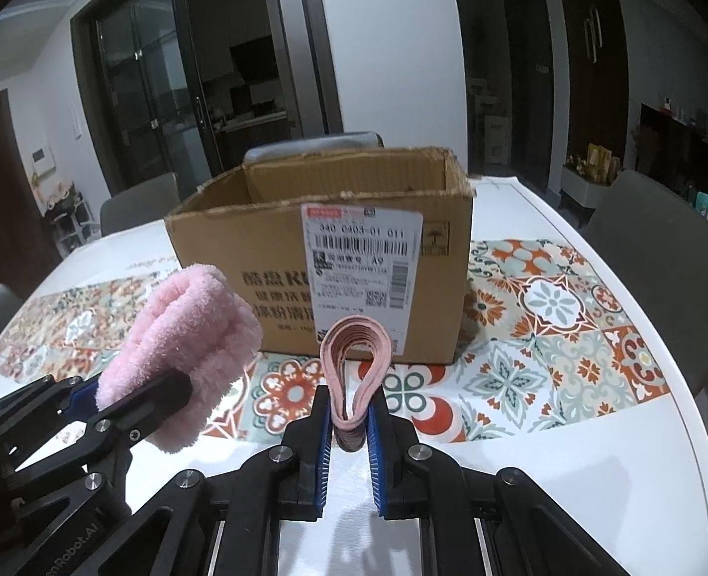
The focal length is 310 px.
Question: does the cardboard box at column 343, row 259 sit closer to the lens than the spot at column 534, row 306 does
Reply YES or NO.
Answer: YES.

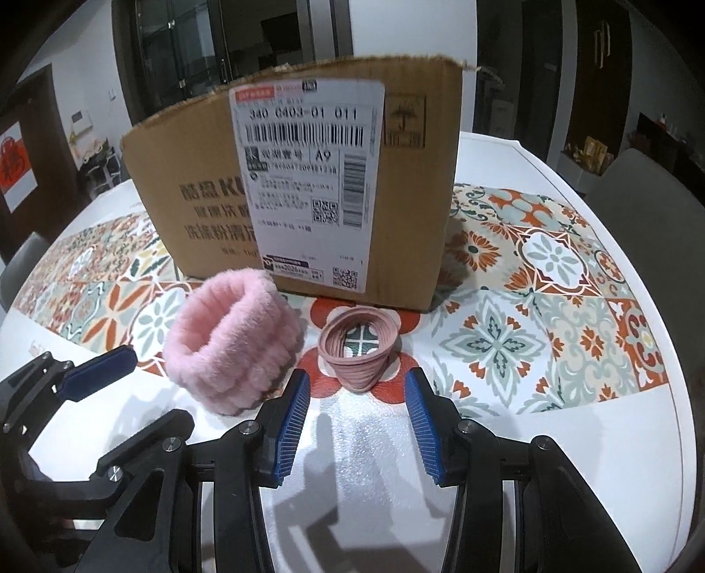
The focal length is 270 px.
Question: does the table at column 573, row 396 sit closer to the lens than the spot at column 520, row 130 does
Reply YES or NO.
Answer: YES.

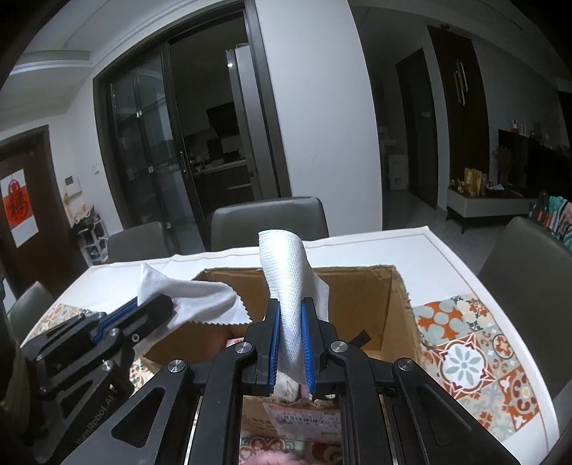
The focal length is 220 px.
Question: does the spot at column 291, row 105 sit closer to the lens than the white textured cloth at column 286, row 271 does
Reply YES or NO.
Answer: NO.

